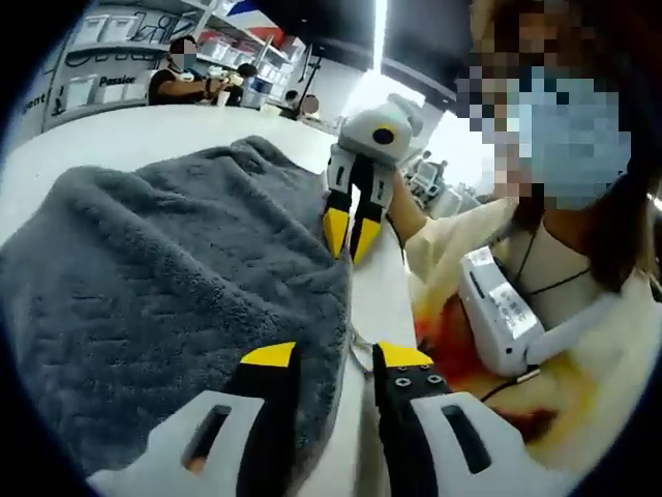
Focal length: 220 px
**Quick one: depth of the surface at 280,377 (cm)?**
7.3 centimetres, roughly.

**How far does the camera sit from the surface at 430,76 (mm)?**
About 3399 millimetres.

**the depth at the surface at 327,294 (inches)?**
The surface at 327,294 sits about 6.5 inches away.

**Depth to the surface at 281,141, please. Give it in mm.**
623 millimetres, roughly.

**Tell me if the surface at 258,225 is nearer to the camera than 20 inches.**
Yep.

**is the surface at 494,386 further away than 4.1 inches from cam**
Yep.

